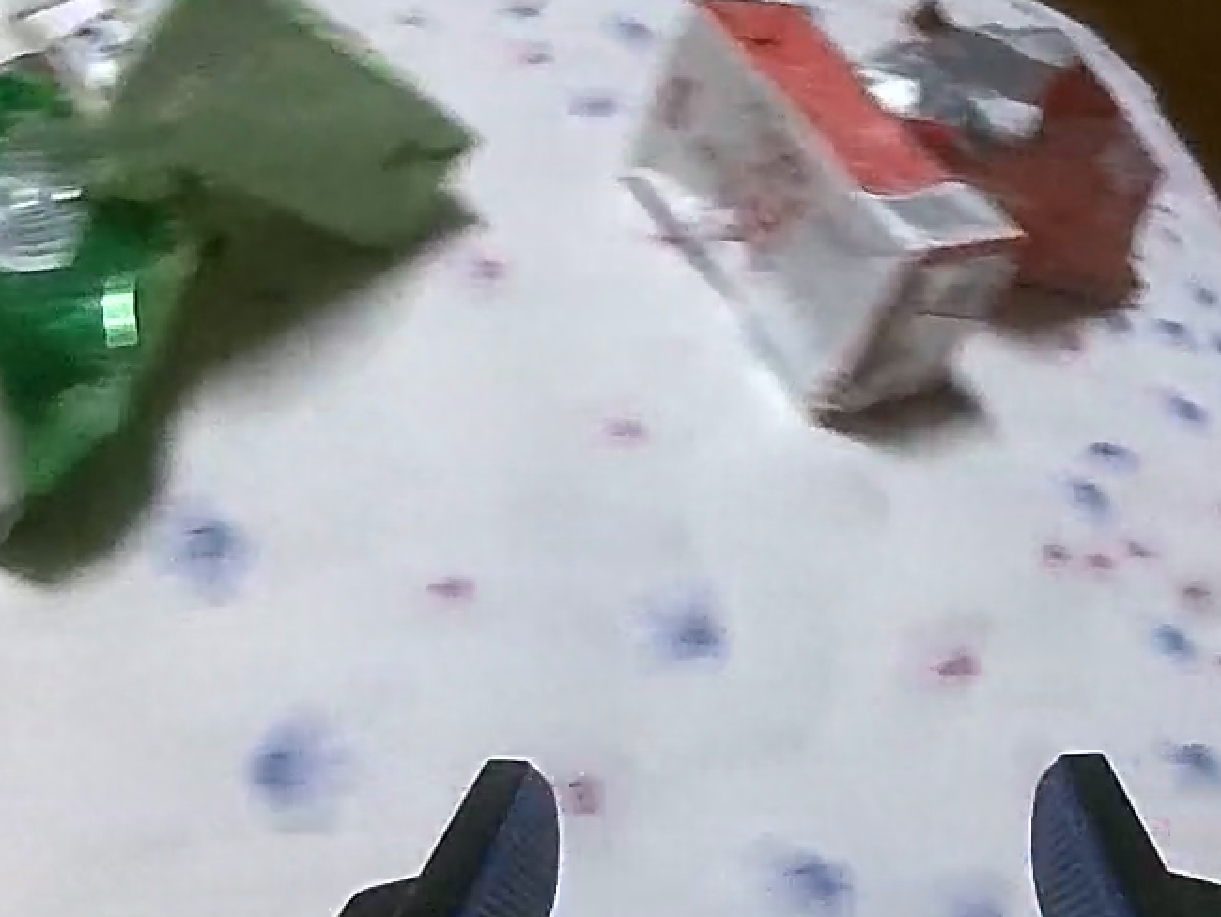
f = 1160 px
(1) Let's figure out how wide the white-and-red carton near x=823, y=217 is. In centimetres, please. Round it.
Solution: Somewhere near 5 centimetres.
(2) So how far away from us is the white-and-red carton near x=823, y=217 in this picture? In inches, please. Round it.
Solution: That's 9 inches.
